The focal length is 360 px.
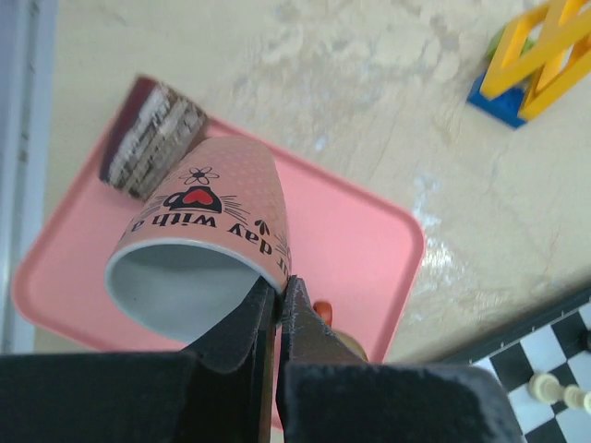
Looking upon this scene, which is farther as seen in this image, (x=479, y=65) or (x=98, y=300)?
(x=479, y=65)

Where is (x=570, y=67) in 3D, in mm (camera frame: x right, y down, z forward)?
(237, -138, 315)

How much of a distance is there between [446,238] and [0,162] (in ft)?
1.398

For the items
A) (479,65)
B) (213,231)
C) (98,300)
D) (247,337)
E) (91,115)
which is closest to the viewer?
(247,337)

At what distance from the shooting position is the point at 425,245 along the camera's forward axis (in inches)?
13.28

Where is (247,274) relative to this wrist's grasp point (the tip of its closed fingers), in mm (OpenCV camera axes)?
(-18, 0, 28)

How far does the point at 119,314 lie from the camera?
29.8cm

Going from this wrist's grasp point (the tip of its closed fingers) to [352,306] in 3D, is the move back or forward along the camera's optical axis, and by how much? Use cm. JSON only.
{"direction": "forward", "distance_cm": 17.8}

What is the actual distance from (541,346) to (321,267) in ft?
0.708

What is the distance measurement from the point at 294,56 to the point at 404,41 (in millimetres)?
125

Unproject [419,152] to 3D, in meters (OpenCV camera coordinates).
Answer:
(0.121, -0.073, 0.368)

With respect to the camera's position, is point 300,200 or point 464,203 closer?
point 300,200

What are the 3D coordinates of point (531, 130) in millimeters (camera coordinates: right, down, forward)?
(254, -104, 393)

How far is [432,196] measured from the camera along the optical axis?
361 millimetres

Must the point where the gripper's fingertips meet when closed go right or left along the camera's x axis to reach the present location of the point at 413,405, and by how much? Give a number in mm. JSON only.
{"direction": "right", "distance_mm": 18}

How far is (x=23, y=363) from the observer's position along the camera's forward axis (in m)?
0.033

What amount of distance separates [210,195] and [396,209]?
0.242 m

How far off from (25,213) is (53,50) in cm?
15.5

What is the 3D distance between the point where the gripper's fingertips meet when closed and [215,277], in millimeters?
43

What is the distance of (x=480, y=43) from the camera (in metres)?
0.403

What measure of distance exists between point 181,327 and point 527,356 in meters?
0.315

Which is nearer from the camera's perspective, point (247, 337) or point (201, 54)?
point (247, 337)

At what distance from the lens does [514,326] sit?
0.327 metres

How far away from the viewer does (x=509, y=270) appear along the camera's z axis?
1.179ft

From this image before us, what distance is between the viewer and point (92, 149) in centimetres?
31.2

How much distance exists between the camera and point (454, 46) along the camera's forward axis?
39.8 centimetres

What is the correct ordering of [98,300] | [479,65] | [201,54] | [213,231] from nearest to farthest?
[213,231], [98,300], [201,54], [479,65]
